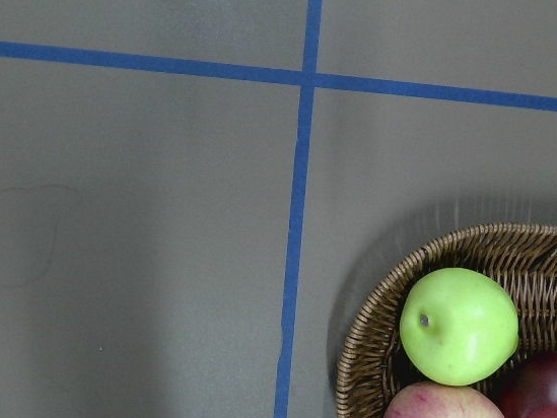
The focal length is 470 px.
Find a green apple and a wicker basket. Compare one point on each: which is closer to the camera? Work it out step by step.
Green apple: at (460, 316), depth ≈ 28.7 cm
Wicker basket: at (539, 262), depth ≈ 34.3 cm
Depths: 28.7 < 34.3
Closer: green apple
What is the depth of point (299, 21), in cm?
33.0
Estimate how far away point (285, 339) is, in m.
0.347
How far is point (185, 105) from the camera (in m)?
0.328
